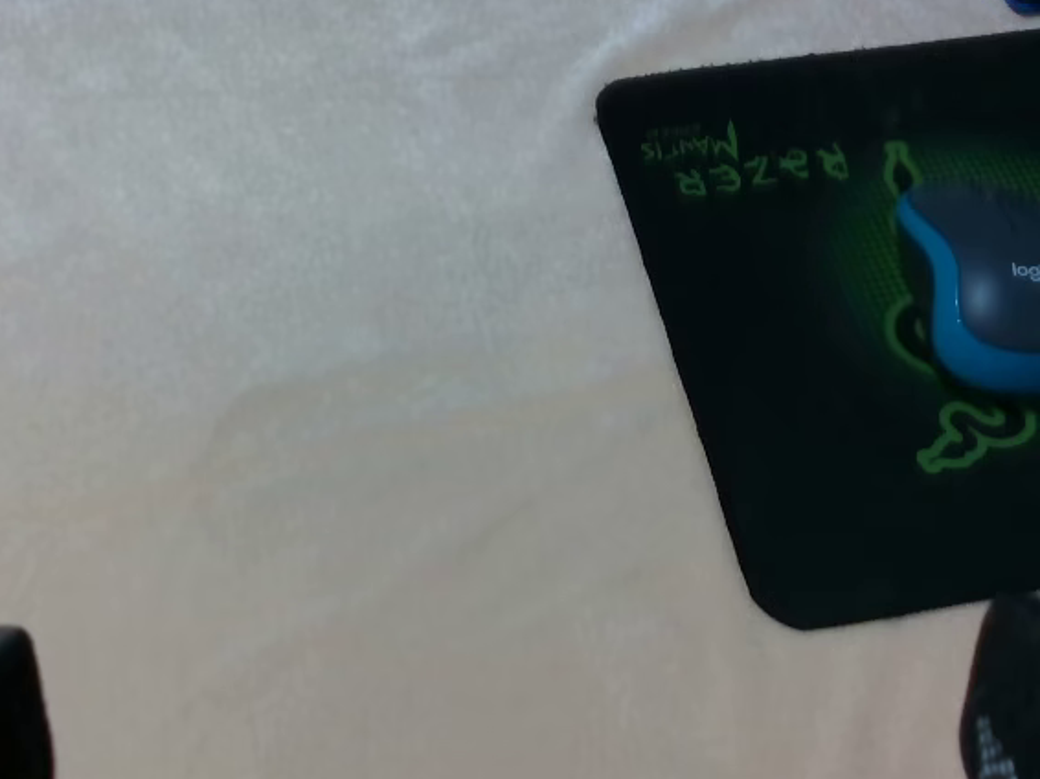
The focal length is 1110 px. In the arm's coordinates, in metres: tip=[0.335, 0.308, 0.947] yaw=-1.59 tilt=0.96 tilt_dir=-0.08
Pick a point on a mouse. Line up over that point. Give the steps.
Mouse: pixel (976, 278)
Where the gripper would land: below the image
Offset right in the image ≈ 0.189 m
Offset up in the image ≈ 0.205 m
Image right, in the arm's axes = (cos(yaw), sin(yaw)) = (cos(-1.59), sin(-1.59)) = (-0.019, -1.000)
Image up, in the arm's axes = (-sin(yaw), cos(yaw)) = (1.000, -0.019)
Move = offset right × image right + offset up × image up = 0.189 × (-0.019, -1.000) + 0.205 × (1.000, -0.019) = (0.201, -0.193) m
New position = tip + move = (0.335, 0.308) + (0.201, -0.193) = (0.536, 0.115) m
Length of the move = √(0.201² + (-0.193)²) = 0.279 m
Lined up to begin with (within 0.02 m)? 0.279 ≥ 0.02, so no
